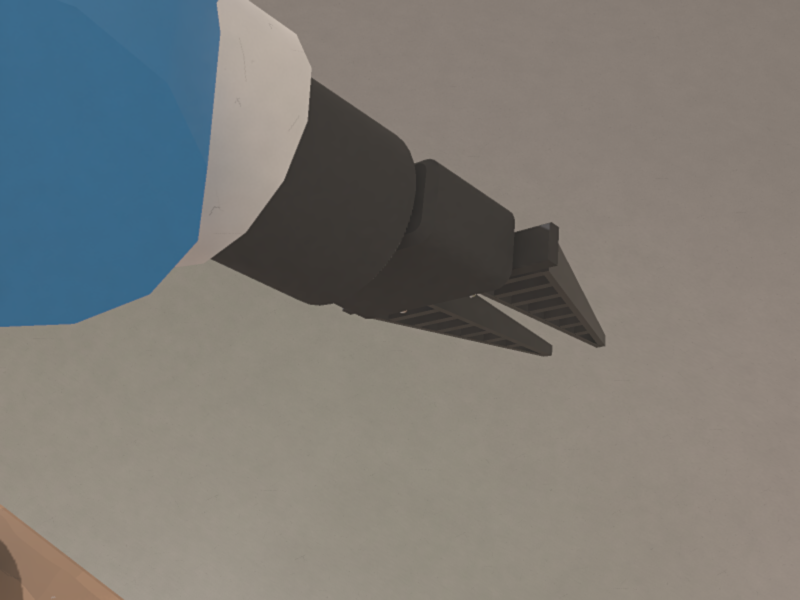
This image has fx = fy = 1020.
### The spot at 276,93 or the spot at 397,357: which one is nearer the camera?
Pretty sure it's the spot at 276,93.

### Depth-wise, which is further back, the spot at 254,9 or the spot at 177,279?
The spot at 177,279, I'd say.

### Compare the spot at 375,130 with the spot at 2,535: which one is closer to the camera?
The spot at 375,130 is closer to the camera.

### If I'm looking through this camera, how far away is the spot at 242,268? Answer in cm.
Looks like 32.6 centimetres.

